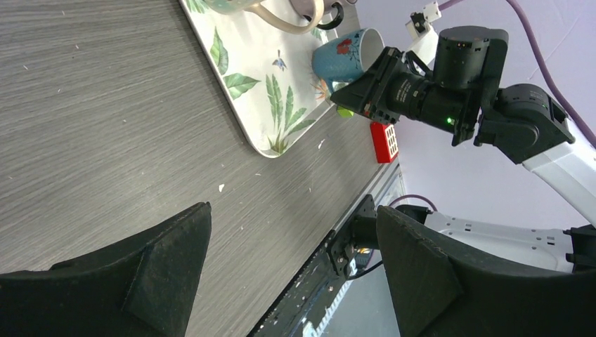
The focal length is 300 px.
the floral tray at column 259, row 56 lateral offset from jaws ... left by 2.0in
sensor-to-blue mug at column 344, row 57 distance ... 18.3in
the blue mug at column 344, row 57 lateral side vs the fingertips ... right
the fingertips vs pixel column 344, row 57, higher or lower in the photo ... lower
